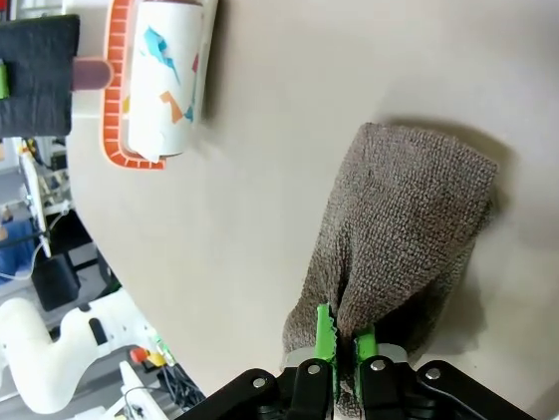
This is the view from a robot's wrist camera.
What is the distance between the spot at pixel (487, 48) and the spot at pixel (132, 91), measured point to point?
A: 0.103 m
B: 0.054 m
C: 0.195 m
Answer: C: 0.195 m
what is distance of the spot at pixel (132, 91) to the camera
A: 0.346 m
B: 0.206 m
C: 0.977 m
D: 0.581 m
Answer: B: 0.206 m
The spot at pixel (249, 139) and the spot at pixel (157, 231): which is further from the camera?
A: the spot at pixel (157, 231)
B: the spot at pixel (249, 139)
Answer: A: the spot at pixel (157, 231)
